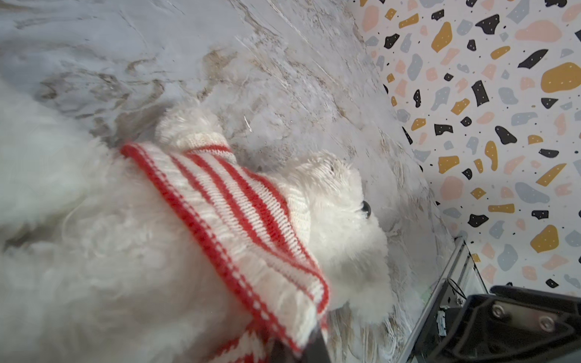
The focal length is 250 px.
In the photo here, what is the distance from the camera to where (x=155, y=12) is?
0.25m

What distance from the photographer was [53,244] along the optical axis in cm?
9.2

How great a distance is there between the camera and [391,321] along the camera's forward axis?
0.33 metres

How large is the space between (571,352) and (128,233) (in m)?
0.18

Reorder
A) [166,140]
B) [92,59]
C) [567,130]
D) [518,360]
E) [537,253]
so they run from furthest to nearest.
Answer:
[537,253] → [567,130] → [92,59] → [166,140] → [518,360]

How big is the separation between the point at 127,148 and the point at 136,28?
16.1 centimetres

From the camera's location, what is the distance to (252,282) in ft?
0.28

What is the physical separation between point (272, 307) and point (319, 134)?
30.6cm

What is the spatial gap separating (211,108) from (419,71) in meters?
0.62

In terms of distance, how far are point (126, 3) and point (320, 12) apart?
0.41 m

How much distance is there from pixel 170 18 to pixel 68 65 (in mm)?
114

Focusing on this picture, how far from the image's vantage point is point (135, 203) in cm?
10.9

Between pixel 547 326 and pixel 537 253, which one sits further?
pixel 537 253

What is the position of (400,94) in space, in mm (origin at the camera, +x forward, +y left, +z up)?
(691, -308, 226)

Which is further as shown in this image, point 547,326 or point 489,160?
point 489,160

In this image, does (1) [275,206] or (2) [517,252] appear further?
(2) [517,252]

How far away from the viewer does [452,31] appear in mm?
600

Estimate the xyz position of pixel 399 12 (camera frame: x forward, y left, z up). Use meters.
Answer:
(0.661, -0.292, 0.420)

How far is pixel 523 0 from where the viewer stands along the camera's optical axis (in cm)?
52.1

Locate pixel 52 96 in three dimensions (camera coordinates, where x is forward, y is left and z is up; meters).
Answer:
(0.170, 0.156, 0.053)

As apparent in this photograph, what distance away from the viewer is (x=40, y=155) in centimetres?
9.3

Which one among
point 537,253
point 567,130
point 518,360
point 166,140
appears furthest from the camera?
point 537,253

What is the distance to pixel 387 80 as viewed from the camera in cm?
70.6
